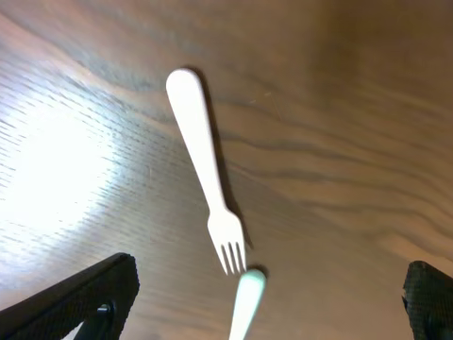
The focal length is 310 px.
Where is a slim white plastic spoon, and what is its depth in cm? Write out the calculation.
Location: (253, 280)
Endpoints: (235, 302), (257, 308)
Size in the image = √((257 - 235)² + (308 - 302)²) = 23 px
Physical size ≈ 2.1 cm
Depth = focal length · physical size / size in the image = 310 · 2.1 / 23 = 28.3 cm
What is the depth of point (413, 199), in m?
0.261
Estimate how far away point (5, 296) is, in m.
0.251
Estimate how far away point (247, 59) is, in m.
0.203
